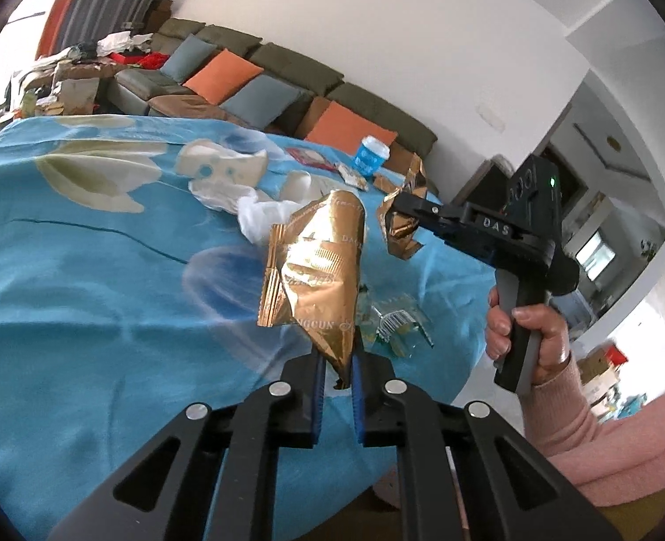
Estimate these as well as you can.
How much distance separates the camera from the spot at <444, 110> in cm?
135.9 centimetres.
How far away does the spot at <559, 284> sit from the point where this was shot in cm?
18.8 centimetres.
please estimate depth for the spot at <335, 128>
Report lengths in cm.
130.2 centimetres.
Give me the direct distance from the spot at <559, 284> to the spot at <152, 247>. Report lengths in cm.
33.4 centimetres.
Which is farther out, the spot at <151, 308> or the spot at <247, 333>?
The spot at <247, 333>.
